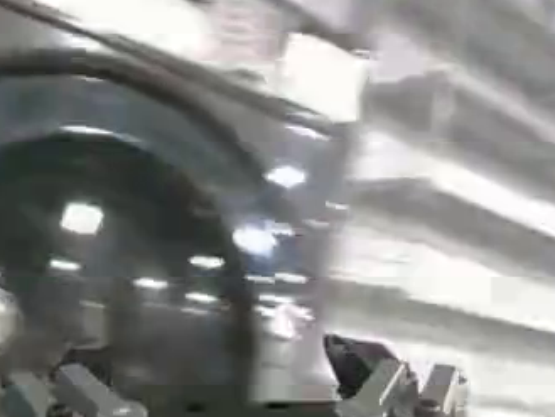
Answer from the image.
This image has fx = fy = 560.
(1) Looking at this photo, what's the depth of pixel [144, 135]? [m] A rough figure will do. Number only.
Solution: 0.57
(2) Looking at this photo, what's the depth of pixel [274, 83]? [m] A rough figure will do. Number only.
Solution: 0.66
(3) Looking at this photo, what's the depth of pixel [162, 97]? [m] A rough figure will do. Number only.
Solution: 0.58
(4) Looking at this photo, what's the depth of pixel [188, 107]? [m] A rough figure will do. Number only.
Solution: 0.59
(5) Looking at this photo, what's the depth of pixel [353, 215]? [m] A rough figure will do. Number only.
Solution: 1.83
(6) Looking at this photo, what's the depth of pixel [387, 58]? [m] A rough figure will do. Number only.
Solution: 1.94
